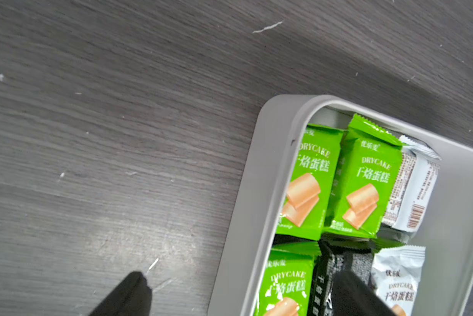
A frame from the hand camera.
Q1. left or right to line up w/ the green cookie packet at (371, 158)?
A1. right

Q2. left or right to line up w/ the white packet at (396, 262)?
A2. right

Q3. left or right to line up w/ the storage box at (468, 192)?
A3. right

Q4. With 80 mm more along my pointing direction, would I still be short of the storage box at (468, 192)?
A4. Yes

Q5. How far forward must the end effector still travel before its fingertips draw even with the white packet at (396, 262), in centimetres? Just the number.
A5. 8.2

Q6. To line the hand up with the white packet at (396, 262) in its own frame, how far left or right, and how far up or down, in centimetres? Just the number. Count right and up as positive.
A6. (13.3, -8.6)

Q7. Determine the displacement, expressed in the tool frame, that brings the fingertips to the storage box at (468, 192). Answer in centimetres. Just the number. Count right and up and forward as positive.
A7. (19.4, -4.0, 10.9)

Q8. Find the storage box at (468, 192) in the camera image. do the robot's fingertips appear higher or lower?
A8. Lower

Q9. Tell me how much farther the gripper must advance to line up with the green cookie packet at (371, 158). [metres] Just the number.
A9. 0.096

